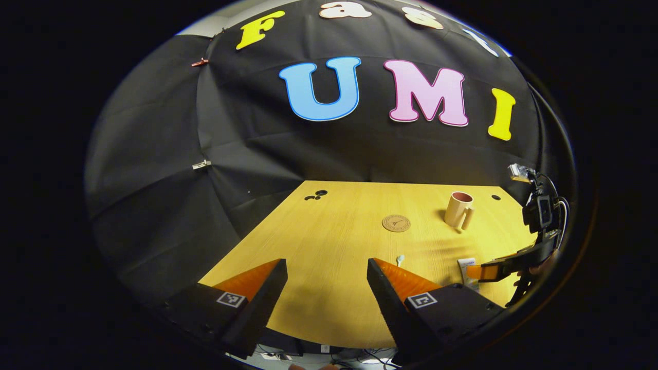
By my estimate, point [387, 110] is 541 millimetres from the camera.
From the lens, point [441, 218] is about 440 millimetres away.
Looking through the camera, point [327, 241] is about 423 millimetres away.
As the crow flies, point [441, 218] to point [387, 110] is 486 millimetres.
In the real scene, point [365, 124] and point [199, 202] are separated by 826 millimetres, point to point.
From the camera's viewpoint, the closer of point [199, 202] and point [242, 153] is point [199, 202].
The z-distance from the camera to point [365, 124] is 598 millimetres.
